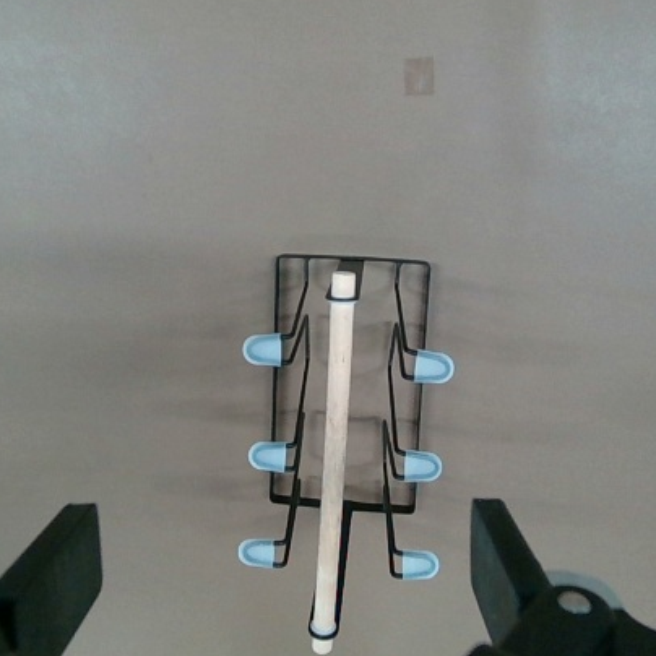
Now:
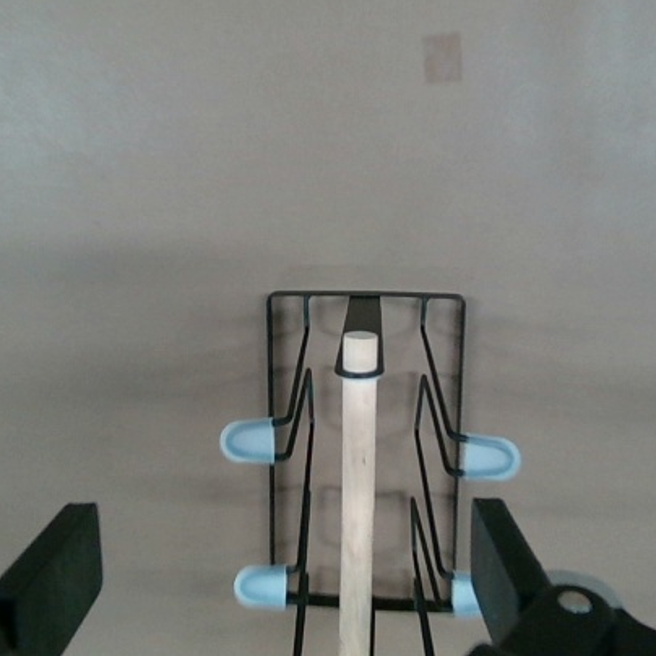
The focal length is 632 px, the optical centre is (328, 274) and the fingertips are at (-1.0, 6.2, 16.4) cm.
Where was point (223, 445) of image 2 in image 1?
[243, 353]
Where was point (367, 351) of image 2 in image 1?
[348, 283]
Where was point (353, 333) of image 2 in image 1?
[338, 271]
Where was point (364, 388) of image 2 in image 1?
[345, 309]
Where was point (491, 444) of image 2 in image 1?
[435, 357]
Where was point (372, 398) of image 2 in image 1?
[351, 316]
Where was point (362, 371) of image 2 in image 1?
[344, 296]
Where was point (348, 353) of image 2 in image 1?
[334, 284]
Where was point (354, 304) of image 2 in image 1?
[344, 264]
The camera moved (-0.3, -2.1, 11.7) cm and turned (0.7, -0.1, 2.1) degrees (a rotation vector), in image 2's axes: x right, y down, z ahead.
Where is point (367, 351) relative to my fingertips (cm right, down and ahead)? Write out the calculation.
Match in image 1: (348, 283)
Lens distortion: small
Without the rotation = (348, 283) rotated by (-0.7, 0.1, -2.1) degrees = (350, 290)
Parallax in y = 290 − 351 = -61 px
Pixels from centre = 290 − 274 = 16 px
Depth = (focal length × move down − pixels from centre × move ahead) / parallax = (632 × (-2.1) − 16 × 11.7) / (-61) = (-1327.2 − 187.2) / (-61) = -1514.4 / (-61) = 24.8 cm
Right of the camera = (x − centre x) × depth / focal length = (367 − 328) × 24.8 / 632 = 1.5 cm
Down from the camera = (y − centre y) × depth / focal length = (351 − 274) × 24.8 / 632 = 3.0 cm
From the fingertips = (right, down, depth) − fingertips = (1.5, 3.0, 24.8) − (-1.0, 6.2, 16.4) = (2.5, -3.2, 8.4) cm
Between the fingers? no
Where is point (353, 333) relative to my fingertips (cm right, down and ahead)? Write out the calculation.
Match in image 1: (338, 271)
Lens distortion: small
Without the rotation = (338, 271) rotated by (-0.7, 0.1, -2.1) degrees = (339, 278)
Parallax in y = 278 − 333 = -55 px
Pixels from centre = 278 − 274 = 4 px
Depth = (focal length × move down − pixels from centre × move ahead) / parallax = (632 × (-2.1) − 4 × 11.7) / (-55) = (-1327.2 − 46.8) / (-55) = -1374 / (-55) = 25.0 cm
Right of the camera = (x − centre x) × depth / focal length = (353 − 328) × 25.0 / 632 = 1.0 cm
Down from the camera = (y − centre y) × depth / focal length = (333 − 274) × 25.0 / 632 = 2.3 cm
From the fingertips = (right, down, depth) − fingertips = (1.0, 2.3, 25.0) − (-1.0, 6.2, 16.4) = (2.0, -3.9, 8.6) cm
Between the fingers? no
